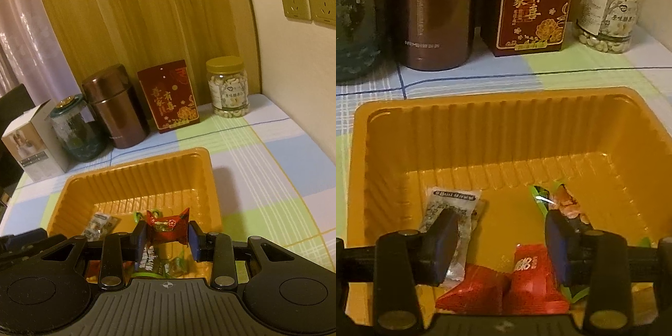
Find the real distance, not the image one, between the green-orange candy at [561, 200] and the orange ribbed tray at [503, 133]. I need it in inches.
That's roughly 3.2 in.
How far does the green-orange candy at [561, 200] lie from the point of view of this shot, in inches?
It's 11.8 in away.
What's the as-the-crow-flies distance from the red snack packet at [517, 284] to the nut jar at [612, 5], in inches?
~16.3 in
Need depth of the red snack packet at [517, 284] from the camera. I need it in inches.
Close to 9.5 in.
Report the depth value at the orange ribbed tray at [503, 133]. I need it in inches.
13.0 in from the camera.
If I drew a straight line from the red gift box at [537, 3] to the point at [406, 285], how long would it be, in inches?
I get 17.1 in.
